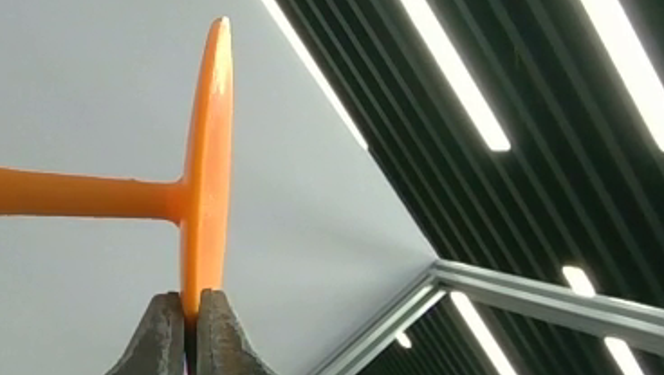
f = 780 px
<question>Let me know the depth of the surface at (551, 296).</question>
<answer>Looks like 864 millimeters.</answer>
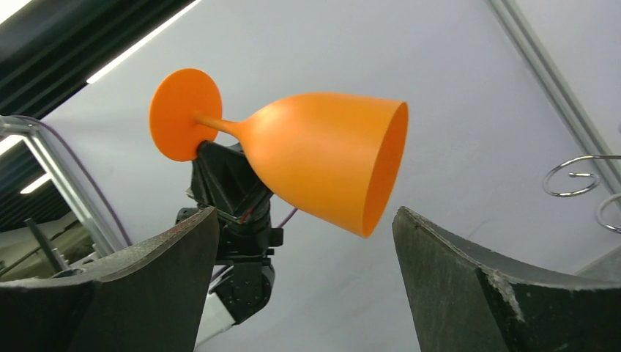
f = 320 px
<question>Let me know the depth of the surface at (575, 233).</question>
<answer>Looks like 692 millimeters.</answer>
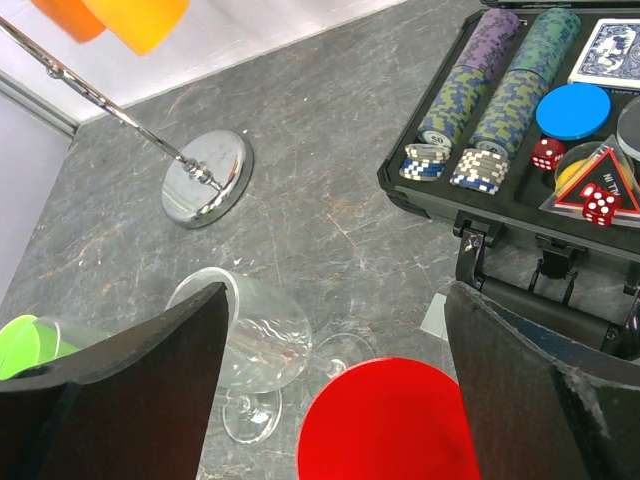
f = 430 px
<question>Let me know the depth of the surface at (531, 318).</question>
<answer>Looks like 304 millimeters.</answer>
